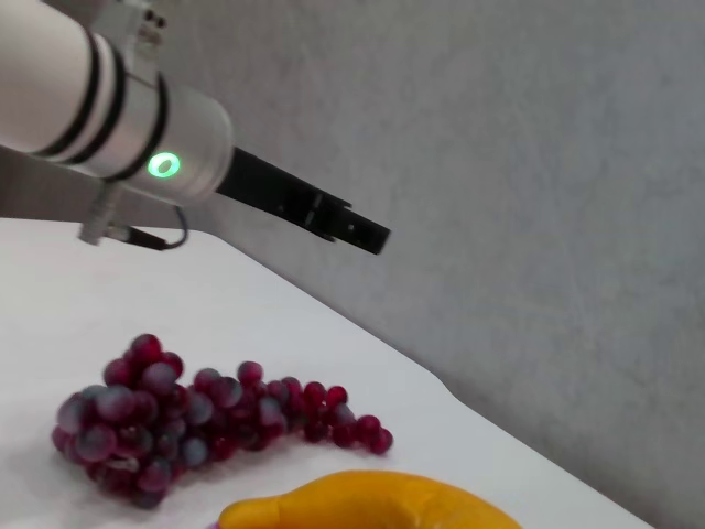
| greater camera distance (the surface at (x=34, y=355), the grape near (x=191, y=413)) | the surface at (x=34, y=355) |
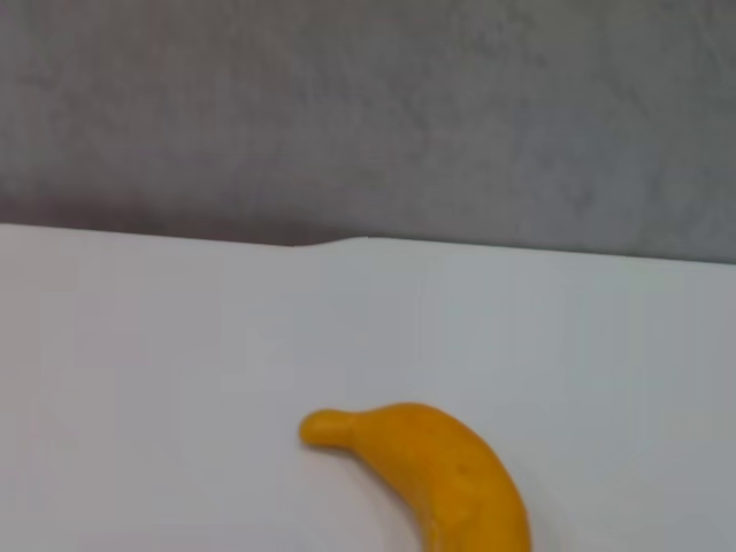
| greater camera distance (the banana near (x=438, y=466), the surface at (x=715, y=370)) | the surface at (x=715, y=370) |
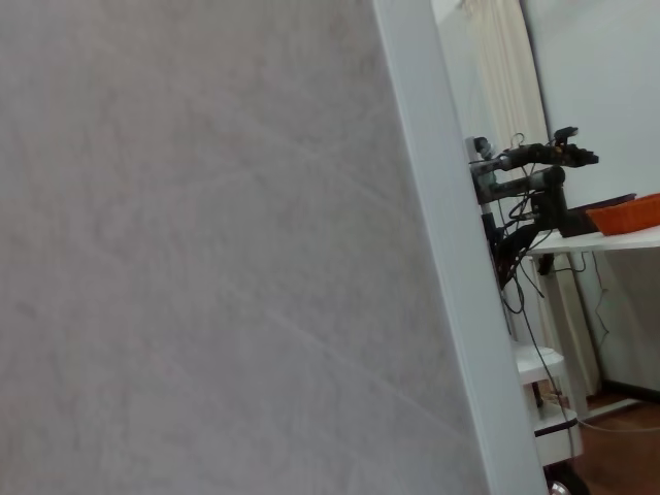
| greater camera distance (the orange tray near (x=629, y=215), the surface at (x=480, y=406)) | the orange tray near (x=629, y=215) |
